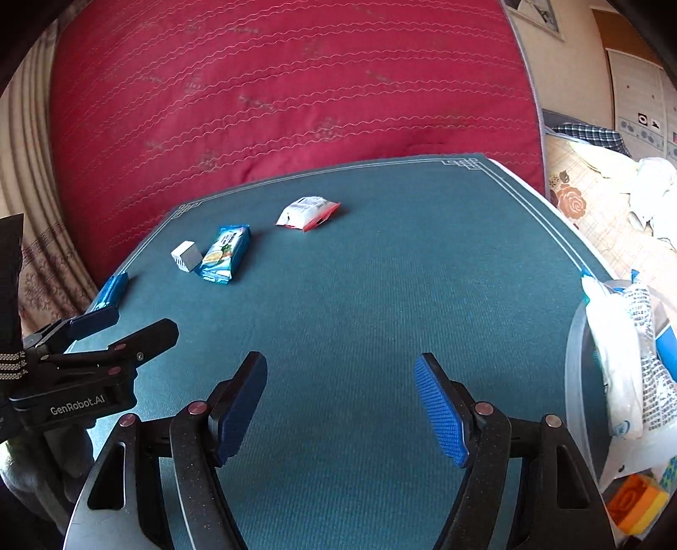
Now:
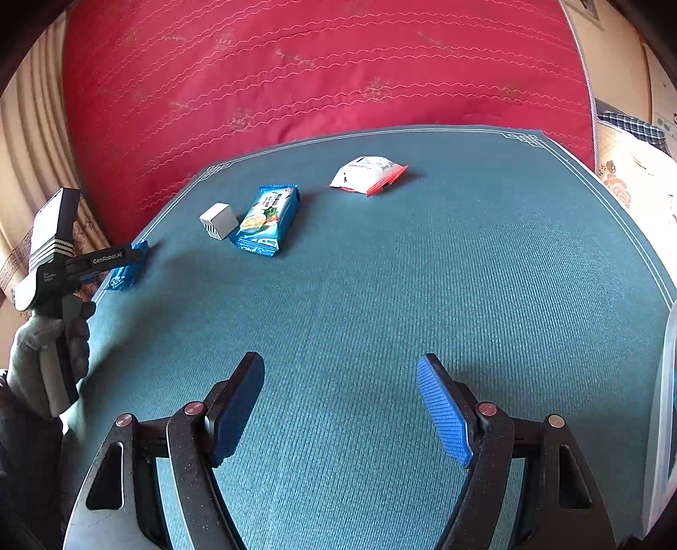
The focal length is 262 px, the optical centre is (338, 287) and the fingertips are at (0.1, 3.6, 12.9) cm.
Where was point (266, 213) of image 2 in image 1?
[223, 250]
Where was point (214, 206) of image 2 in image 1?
[183, 243]
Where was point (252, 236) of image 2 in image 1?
[212, 269]
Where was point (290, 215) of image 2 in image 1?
[242, 251]
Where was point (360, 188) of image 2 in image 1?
[300, 225]
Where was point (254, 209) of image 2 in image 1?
[214, 246]
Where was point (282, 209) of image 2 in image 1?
[235, 246]
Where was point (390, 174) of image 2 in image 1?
[324, 211]
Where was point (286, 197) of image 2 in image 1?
[239, 236]
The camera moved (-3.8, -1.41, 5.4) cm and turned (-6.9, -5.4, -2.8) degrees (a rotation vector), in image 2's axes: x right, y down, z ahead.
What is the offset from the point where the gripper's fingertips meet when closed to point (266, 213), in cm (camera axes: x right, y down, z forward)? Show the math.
In image 1: (223, 250)
Lens distortion: too large to triangulate
Estimated depth: about 24.6 cm
Right of the camera: about -7.1 cm
Down from the camera: about -7.3 cm
From the fingertips = (right, down, depth) - fingertips = (-7.1, -7.3, 24.6) - (0.1, 3.6, 12.9) = (-7.2, -10.9, 11.7) cm
Between the fingers? no
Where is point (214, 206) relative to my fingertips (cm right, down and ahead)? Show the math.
In image 1: (183, 243)
Lens distortion: too large to triangulate
Estimated depth: about 27.7 cm
Right of the camera: about -14.8 cm
Down from the camera: about -9.6 cm
From the fingertips = (right, down, depth) - fingertips = (-14.8, -9.6, 27.7) - (0.1, 3.6, 12.9) = (-14.9, -13.2, 14.8) cm
Between the fingers? no
